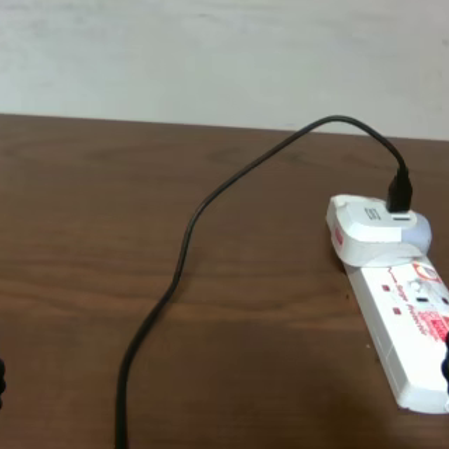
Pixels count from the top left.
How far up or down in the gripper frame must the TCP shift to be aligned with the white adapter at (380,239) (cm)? down 9.5 cm
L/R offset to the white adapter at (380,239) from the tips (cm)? right 12.0 cm
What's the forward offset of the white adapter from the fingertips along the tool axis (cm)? approximately 21.5 cm
